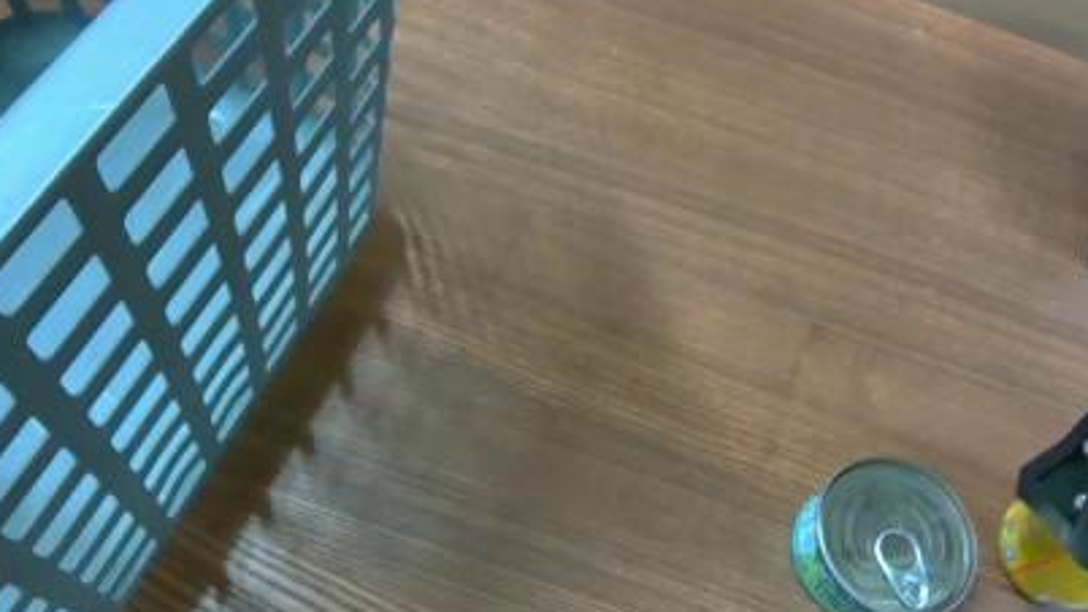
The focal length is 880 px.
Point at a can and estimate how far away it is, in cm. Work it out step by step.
Pixel: (883, 537)
Edge pixels: (794, 542), (975, 542)
Size in the image = 975 − 794 = 181 px
Real size ≈ 8.0 cm
Distance = focal length × real size ÷ size in the image = 880 × 8.0 ÷ 181 = 38.9 cm
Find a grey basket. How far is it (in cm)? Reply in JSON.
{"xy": [23, 128], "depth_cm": 15.1}
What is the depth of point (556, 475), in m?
0.43
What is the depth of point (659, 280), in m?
0.48
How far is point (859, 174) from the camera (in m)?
0.53
